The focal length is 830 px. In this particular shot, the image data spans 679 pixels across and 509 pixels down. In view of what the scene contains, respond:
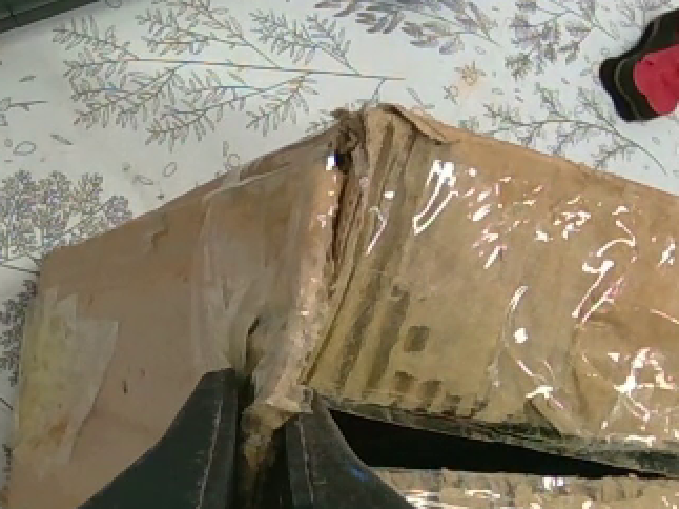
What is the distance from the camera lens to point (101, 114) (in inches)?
13.05

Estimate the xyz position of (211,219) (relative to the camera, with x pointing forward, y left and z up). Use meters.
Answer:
(0.163, 0.026, 0.007)

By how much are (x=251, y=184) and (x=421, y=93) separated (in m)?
0.283

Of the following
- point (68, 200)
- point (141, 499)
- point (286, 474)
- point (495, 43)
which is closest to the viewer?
point (141, 499)

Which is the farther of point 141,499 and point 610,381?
point 610,381

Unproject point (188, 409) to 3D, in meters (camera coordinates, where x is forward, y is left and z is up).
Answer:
(0.126, 0.024, -0.024)

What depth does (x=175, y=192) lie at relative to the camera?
1.131 feet

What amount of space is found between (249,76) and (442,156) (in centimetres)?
24.3

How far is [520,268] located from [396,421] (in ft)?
0.118

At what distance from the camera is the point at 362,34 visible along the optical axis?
0.404 metres

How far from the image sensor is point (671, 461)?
175 mm

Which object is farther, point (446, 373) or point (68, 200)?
point (68, 200)

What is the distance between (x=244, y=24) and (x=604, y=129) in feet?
0.741

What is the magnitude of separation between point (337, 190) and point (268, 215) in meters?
0.016

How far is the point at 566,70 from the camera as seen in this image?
47.4 centimetres

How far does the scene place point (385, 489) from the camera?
0.095 metres

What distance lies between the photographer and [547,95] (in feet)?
1.526

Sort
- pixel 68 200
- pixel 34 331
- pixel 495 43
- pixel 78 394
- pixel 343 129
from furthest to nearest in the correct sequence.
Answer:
pixel 495 43 > pixel 68 200 > pixel 34 331 > pixel 78 394 > pixel 343 129

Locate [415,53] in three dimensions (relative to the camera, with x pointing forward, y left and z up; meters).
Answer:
(0.420, -0.037, 0.099)

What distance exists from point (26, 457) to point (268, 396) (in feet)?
0.577

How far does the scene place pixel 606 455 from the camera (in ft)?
0.557

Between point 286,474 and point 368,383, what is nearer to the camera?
point 286,474

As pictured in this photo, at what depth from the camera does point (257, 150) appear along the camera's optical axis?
1.205 feet
